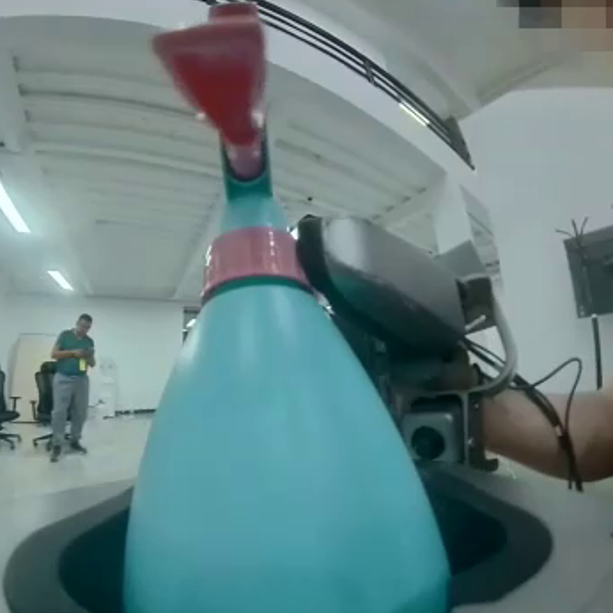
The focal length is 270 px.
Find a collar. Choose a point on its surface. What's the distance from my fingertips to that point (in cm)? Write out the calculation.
Where the fingertips would meet: pixel (307, 466), depth ≈ 11.0 cm
Collar: pixel (250, 261), depth ≈ 7.1 cm
Forward = object depth - fingertip depth = 7.1 - 11.0 = -3.9 cm
Right of the fingertips ≈ -1.8 cm
Down from the fingertips ≈ -7.6 cm
Straight-line distance = √(forward² + right² + down²) = √((-3.9)² + (-1.8)² + (-7.6)²) = 8.7 cm
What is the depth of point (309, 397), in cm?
5.2
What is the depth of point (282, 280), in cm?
7.0
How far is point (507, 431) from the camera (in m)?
0.14
